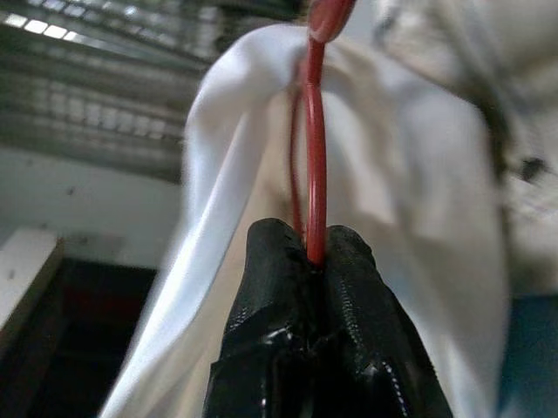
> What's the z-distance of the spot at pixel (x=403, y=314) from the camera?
Approximately 6.4 cm.
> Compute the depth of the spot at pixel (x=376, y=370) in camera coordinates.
5.3 cm or so.
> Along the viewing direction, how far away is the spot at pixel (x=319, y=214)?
Close to 8.0 cm.
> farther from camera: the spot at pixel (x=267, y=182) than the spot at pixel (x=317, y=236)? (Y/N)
Y
